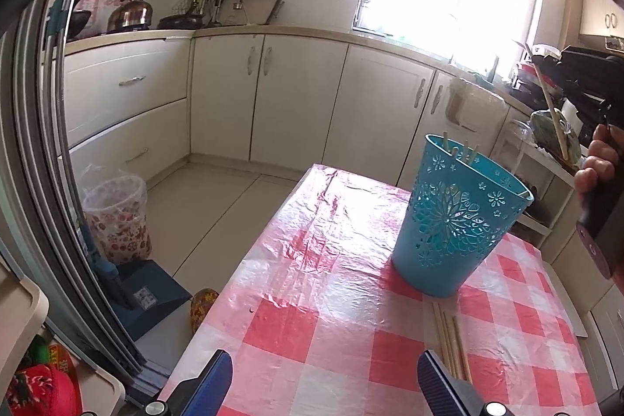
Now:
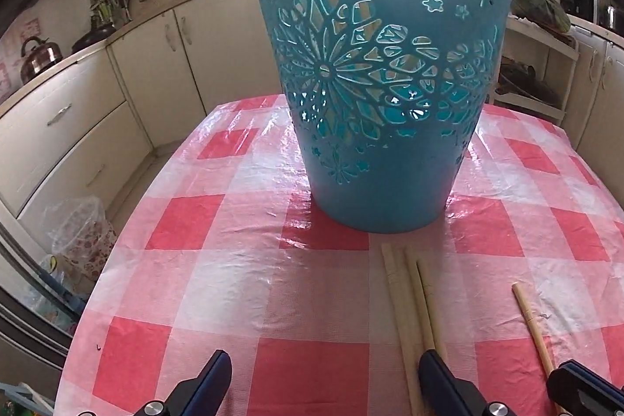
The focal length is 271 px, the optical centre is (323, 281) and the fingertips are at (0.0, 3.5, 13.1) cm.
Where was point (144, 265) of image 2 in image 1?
[287, 268]
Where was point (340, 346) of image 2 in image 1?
[411, 340]
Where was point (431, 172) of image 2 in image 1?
[464, 272]
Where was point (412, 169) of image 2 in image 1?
[457, 269]
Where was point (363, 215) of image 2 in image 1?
[425, 284]
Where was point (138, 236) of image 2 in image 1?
[277, 246]
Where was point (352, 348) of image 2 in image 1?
[416, 342]
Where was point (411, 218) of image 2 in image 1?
[445, 292]
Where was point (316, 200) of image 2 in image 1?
[396, 267]
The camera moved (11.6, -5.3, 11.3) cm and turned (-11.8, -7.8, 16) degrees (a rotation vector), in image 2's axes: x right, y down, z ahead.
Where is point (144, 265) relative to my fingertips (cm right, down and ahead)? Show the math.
Match in image 1: (287, 268)
Lens distortion: too large to triangulate
Estimated depth ~ 16.0 cm
Right of the camera ~ -12.6 cm
Down from the camera ~ -1.1 cm
From the fingertips = (right, down, depth) - fingertips = (-12.6, -1.1, 16.0) - (0.0, 3.5, 13.1) = (-12.6, -4.6, 2.9) cm
Is that point where the fingertips would close? no
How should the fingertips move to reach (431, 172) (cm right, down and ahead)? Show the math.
Match in image 1: (464, 272)
Lens distortion: too large to triangulate
Estimated depth ~ 11.9 cm
Right of the camera ~ 5.4 cm
Down from the camera ~ -5.4 cm
From the fingertips = (right, down, depth) - fingertips = (5.4, -5.4, 11.9) - (0.0, 3.5, 13.1) = (5.4, -8.9, -1.2) cm
Is that point where the fingertips would close? no
